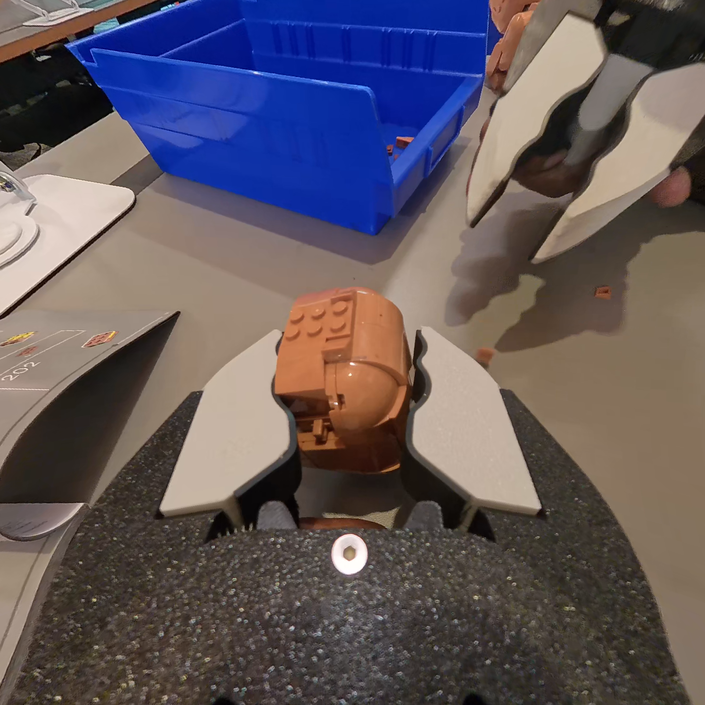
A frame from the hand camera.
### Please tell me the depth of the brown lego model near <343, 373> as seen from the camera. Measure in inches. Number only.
3.4

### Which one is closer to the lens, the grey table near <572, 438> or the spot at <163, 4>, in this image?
grey table near <572, 438>

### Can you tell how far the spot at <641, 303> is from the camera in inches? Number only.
7.8

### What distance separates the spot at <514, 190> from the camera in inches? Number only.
10.7

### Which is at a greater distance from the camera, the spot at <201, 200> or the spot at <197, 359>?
spot at <201, 200>

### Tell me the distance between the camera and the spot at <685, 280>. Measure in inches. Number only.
8.1

